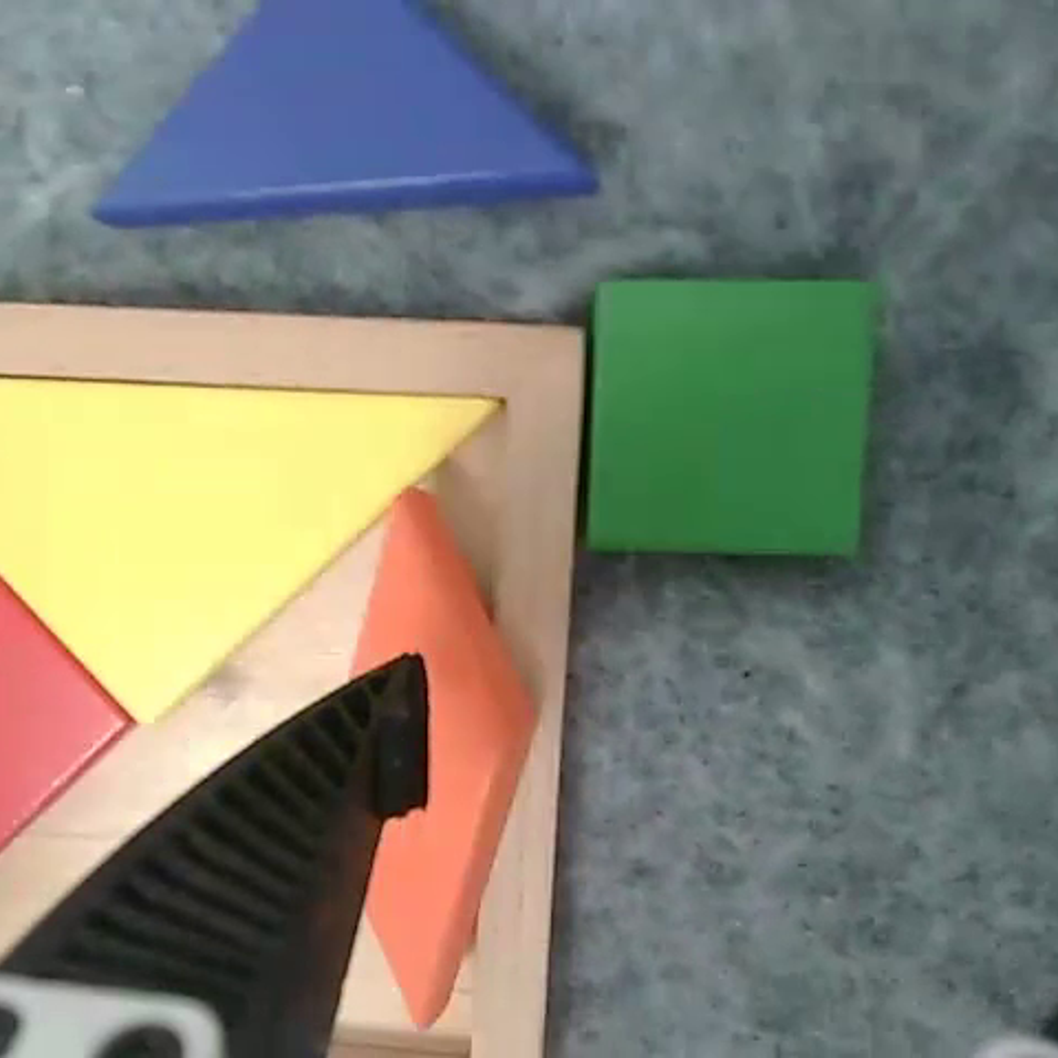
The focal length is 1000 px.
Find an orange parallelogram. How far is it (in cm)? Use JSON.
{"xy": [461, 730], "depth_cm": 13.8}
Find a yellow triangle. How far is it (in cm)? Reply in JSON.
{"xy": [144, 508], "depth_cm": 14.7}
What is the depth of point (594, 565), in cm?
14.8
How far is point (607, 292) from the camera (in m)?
0.134
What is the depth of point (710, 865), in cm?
15.1
